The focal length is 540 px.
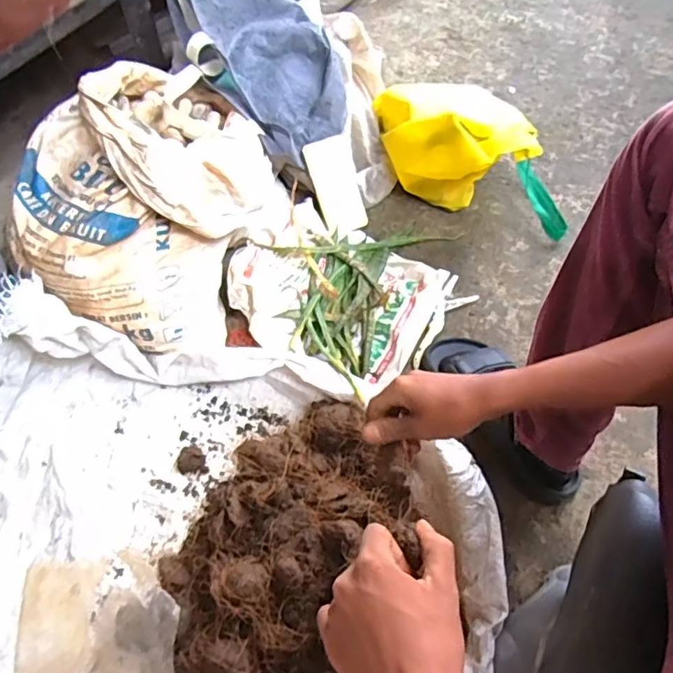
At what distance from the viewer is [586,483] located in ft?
2.525

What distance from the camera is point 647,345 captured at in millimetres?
417

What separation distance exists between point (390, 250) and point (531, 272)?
9.73 inches

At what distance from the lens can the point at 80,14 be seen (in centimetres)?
76.7

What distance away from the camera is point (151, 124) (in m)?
0.815

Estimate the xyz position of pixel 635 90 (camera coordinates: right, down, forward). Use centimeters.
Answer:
(64.1, -52.8, 115.8)

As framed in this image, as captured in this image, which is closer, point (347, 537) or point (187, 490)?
point (347, 537)

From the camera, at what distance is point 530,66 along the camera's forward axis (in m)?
1.185

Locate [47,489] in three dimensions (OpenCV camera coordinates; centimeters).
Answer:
(-40.0, 21.1, 74.2)

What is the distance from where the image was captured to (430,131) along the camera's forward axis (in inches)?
33.43

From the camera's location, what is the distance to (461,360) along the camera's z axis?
2.601ft

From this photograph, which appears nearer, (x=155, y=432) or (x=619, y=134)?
(x=155, y=432)

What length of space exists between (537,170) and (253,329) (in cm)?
64.4

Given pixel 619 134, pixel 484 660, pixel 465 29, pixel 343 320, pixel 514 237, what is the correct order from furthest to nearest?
1. pixel 465 29
2. pixel 619 134
3. pixel 514 237
4. pixel 343 320
5. pixel 484 660

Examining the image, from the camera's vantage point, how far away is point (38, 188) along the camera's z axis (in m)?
0.735

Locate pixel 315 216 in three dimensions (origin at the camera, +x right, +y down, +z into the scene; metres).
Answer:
(-0.037, -0.214, 0.950)

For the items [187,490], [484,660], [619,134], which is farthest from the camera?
[619,134]

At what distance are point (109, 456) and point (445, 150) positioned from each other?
694 mm

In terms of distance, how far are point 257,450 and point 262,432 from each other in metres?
0.064

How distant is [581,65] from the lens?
3.923 ft

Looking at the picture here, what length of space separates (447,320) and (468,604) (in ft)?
1.375

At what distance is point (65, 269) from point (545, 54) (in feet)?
3.683

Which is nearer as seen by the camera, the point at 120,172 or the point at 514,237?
the point at 120,172
